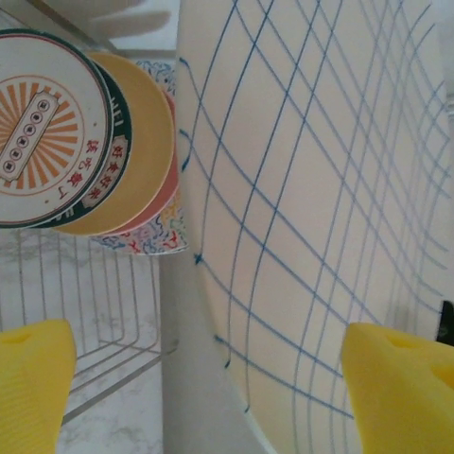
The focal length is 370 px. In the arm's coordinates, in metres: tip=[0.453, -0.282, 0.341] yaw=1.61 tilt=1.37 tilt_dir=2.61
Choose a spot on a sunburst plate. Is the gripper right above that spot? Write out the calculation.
Sunburst plate: pixel (12, 142)
Where the gripper would land: left of the picture
Offset right in the picture ≈ 0.092 m
Offset up in the picture ≈ 0.197 m
Picture right, in the arm's axes = (cos(yaw), sin(yaw)) = (cos(1.61), sin(1.61)) = (-0.039, 0.999)
Picture up, in the arm's axes = (-sin(yaw), cos(yaw)) = (-0.999, -0.039)
Move = offset right · picture right + offset up · picture up = 0.092 · (-0.039, 0.999) + 0.197 · (-0.999, -0.039) = (-0.200, 0.084) m
New position = tip + move = (0.453, -0.282) + (-0.200, 0.084) = (0.253, -0.198) m
Length of the move = √((-0.200)² + 0.084²) = 0.217 m
Lined up (within 0.02 m)? 0.217 ≥ 0.02, so no
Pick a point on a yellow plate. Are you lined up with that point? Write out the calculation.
Yellow plate: pixel (145, 132)
Where the gripper would land: left of the picture
Offset right in the picture ≈ 0.161 m
Offset up in the picture ≈ 0.234 m
Picture right, in the arm's axes = (cos(yaw), sin(yaw)) = (cos(1.61), sin(1.61)) = (-0.039, 0.999)
Picture up, in the arm's axes = (-sin(yaw), cos(yaw)) = (-0.999, -0.039)
Move = offset right · picture right + offset up · picture up = 0.161 · (-0.039, 0.999) + 0.234 · (-0.999, -0.039) = (-0.240, 0.152) m
New position = tip + move = (0.453, -0.282) + (-0.240, 0.152) = (0.213, -0.130) m
Length of the move = √((-0.240)² + 0.152²) = 0.284 m
Lined up (within 0.02 m)? 0.284 ≥ 0.02, so no
